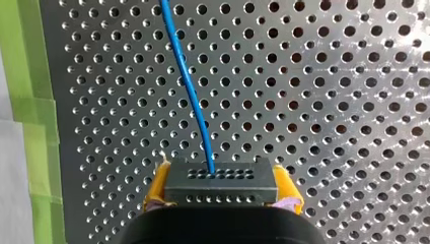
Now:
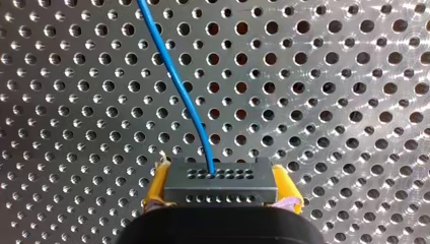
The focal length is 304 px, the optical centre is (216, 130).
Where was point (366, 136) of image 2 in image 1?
[374, 147]
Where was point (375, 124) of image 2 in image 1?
[382, 137]
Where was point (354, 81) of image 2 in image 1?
[364, 101]
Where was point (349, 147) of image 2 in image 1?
[360, 156]
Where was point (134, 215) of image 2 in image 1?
hidden
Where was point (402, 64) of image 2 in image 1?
[403, 87]
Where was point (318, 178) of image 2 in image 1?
[335, 182]
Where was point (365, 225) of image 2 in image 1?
[376, 224]
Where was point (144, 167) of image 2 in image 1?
hidden
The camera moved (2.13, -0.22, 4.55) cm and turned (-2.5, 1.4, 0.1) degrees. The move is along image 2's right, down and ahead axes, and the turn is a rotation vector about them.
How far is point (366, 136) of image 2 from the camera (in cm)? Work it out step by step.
Match in image 1: (374, 147)
Lens distortion: small
With the camera's turn undone = (374, 147) rotated by (2.5, -1.4, -0.1) degrees = (364, 133)
Disparity in y = 133 - 136 = -3 px, too small to triangulate
Depth: about 22.1 cm
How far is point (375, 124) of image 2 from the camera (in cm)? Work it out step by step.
Match in image 1: (382, 137)
Lens distortion: small
With the camera's turn undone = (382, 137) rotated by (2.5, -1.4, -0.1) degrees = (372, 123)
Disparity in x = 372 - 375 = -3 px, too small to triangulate
Depth: about 21.7 cm
